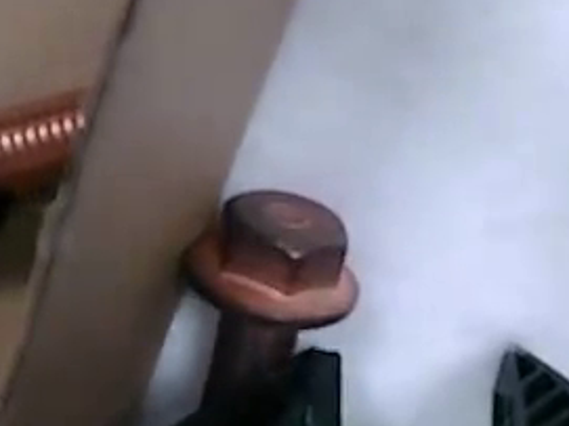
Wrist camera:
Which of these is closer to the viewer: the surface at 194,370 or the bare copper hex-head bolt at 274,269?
the bare copper hex-head bolt at 274,269

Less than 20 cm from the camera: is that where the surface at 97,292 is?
yes

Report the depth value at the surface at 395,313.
12.2 cm

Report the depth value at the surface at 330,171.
11.9 cm

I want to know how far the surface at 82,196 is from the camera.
7.5 cm

